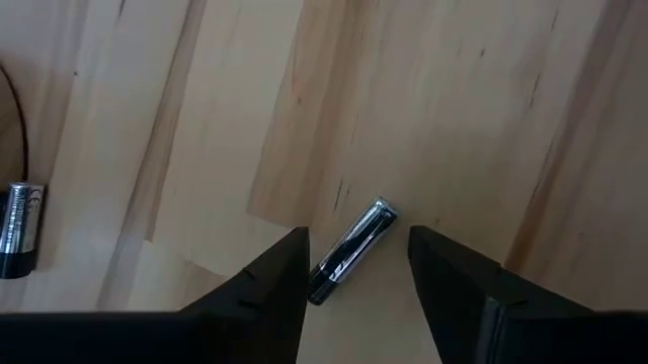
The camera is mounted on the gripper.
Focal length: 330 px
### Depth of the silvery battery from the viewer? Round it. Tell me briefly.
0.11 m.

